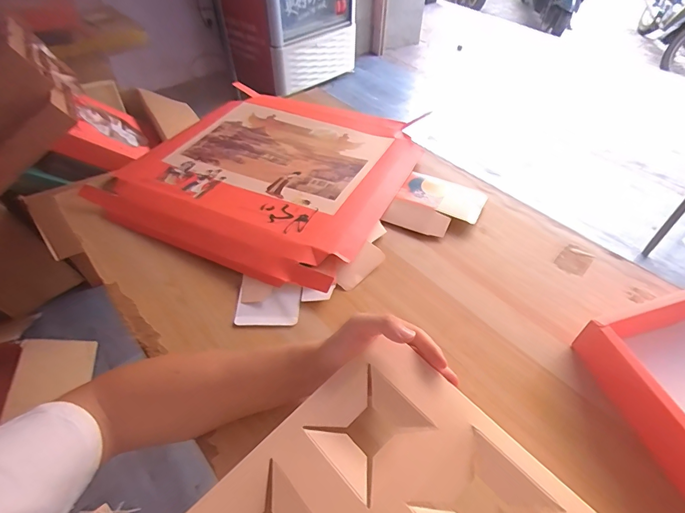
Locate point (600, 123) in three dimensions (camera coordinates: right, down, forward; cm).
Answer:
(152.2, -78.7, 233.8)

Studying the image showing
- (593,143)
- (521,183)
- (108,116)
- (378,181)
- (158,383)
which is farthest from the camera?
(593,143)

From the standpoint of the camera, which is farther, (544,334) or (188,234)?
(188,234)

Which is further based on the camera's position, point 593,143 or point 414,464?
point 593,143

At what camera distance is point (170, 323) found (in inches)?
21.08

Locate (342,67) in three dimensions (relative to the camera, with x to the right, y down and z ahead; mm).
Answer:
(2, -1147, 2405)

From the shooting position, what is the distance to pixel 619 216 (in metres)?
1.709

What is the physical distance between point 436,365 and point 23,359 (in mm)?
1286

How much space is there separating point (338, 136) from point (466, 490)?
2.086 ft

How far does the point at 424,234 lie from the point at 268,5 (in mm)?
1934

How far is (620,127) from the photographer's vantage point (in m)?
2.290

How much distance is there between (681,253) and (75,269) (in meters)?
2.282

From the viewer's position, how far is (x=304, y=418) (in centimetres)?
37.2

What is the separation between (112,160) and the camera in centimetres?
117.6

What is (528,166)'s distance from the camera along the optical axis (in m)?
1.925

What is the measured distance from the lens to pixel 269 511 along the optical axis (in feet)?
1.097

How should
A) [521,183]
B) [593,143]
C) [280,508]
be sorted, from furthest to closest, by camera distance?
[593,143]
[521,183]
[280,508]

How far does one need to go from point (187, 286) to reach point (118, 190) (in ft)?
0.817

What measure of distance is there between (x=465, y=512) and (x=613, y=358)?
244 millimetres

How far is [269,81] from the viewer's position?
2.392 metres

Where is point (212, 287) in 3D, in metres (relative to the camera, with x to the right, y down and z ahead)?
(-0.189, 0.045, 0.577)

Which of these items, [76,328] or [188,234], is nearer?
[188,234]

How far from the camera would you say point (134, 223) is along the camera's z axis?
0.641 metres
